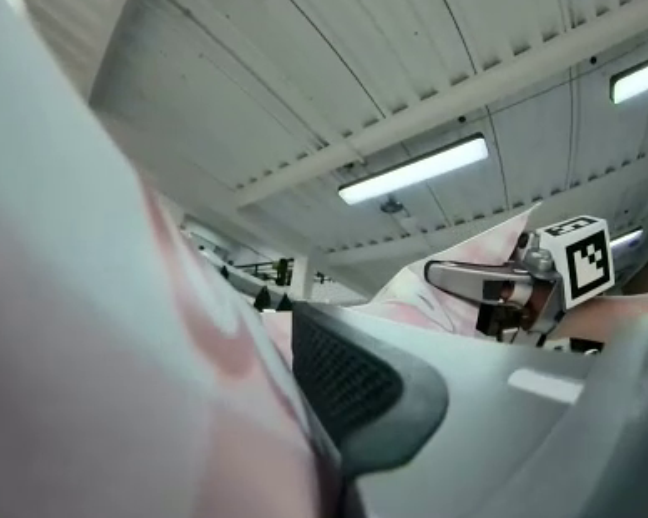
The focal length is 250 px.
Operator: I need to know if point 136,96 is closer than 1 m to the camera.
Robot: No.
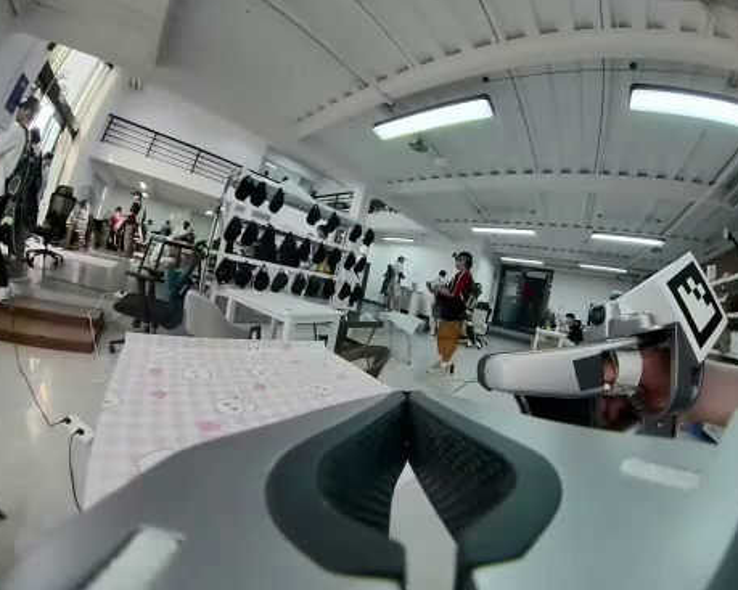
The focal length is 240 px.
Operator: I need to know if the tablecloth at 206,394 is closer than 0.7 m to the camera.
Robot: Yes.
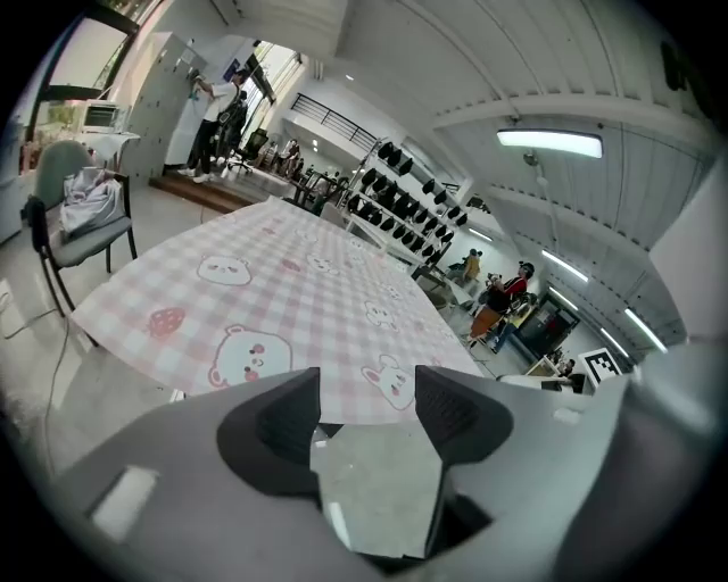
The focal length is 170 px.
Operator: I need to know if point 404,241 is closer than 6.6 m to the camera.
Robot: Yes.
